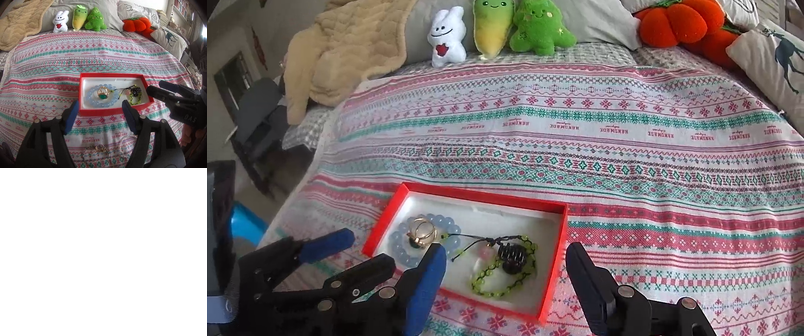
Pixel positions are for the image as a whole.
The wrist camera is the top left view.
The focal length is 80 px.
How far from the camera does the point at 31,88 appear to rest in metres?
0.176

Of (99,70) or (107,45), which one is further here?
(107,45)

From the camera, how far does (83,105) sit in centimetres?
15.5

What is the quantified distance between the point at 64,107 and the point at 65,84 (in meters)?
0.068

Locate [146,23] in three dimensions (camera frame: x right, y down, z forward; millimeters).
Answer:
(452, -567, 521)

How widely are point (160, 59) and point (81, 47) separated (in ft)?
1.459

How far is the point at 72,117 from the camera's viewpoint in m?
0.086

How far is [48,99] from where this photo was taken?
16.9 centimetres

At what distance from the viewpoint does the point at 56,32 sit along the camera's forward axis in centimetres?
41.9

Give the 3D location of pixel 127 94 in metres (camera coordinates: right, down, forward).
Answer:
(0.068, 0.033, 0.188)

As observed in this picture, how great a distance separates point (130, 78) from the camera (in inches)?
8.39

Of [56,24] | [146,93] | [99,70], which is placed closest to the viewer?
[146,93]

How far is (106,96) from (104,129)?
78 millimetres

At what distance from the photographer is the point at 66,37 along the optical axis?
32.7 cm

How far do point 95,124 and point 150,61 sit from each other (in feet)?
1.314

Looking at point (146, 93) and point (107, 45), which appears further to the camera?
point (107, 45)

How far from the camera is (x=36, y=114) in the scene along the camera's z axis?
13.5 cm
